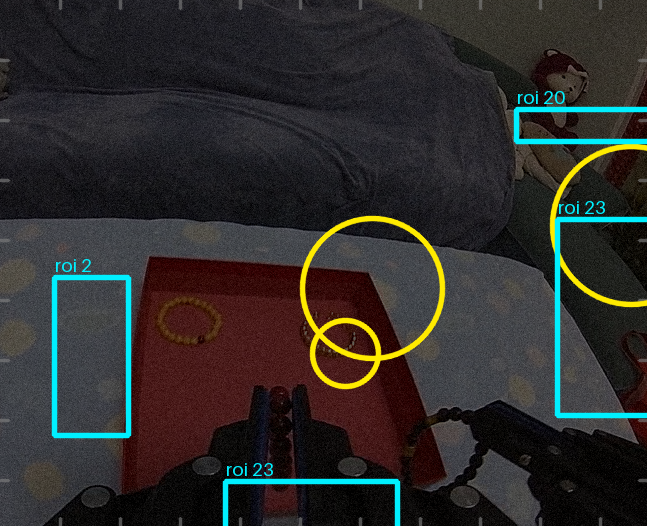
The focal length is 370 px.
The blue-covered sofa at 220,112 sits 91.7 cm from the camera.
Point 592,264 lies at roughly 101.9 cm from the camera.
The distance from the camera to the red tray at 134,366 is 24.7 cm.
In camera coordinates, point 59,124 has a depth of 70.2 cm.
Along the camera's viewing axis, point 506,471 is 31.2 cm out.
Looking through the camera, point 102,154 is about 70.7 cm away.
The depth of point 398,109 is 121.4 cm.
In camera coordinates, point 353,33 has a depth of 122.2 cm.
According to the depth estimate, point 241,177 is 85.3 cm from the camera.
